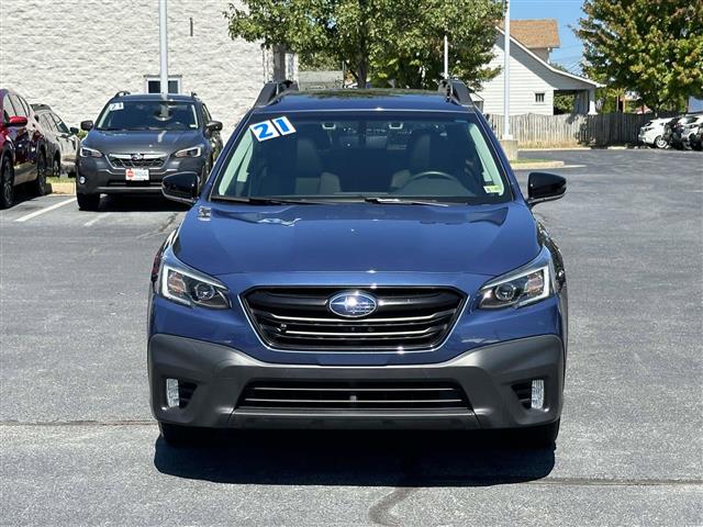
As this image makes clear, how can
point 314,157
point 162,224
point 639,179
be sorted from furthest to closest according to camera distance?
point 639,179 → point 162,224 → point 314,157

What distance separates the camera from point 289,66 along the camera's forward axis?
141ft

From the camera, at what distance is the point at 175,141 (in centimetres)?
1770

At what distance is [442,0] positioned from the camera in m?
33.2

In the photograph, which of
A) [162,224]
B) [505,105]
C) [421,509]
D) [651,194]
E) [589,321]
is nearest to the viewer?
[421,509]

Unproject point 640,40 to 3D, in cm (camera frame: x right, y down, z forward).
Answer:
(1243, -960, 5350)

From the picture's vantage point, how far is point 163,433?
225 inches

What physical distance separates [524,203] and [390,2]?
26859mm

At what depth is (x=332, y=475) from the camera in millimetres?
5414

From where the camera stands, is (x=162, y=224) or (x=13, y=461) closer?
(x=13, y=461)

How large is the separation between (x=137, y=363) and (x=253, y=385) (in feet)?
9.38

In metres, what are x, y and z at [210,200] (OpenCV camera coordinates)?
(-0.71, -0.32, 6.29)

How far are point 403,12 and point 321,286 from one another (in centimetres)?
2895

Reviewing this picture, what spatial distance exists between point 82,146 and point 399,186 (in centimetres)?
1190

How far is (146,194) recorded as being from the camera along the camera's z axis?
680 inches

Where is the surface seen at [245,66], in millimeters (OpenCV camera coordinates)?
(-3200, -5951, 37594)

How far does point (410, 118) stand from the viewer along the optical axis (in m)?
6.83

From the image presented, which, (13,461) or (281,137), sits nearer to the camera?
(13,461)

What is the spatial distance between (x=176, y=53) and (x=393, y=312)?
3338 centimetres

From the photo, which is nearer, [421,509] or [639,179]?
[421,509]

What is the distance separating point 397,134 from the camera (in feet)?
22.2

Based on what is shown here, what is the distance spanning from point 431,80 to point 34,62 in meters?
28.7

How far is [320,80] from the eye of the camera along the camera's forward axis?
1812 inches
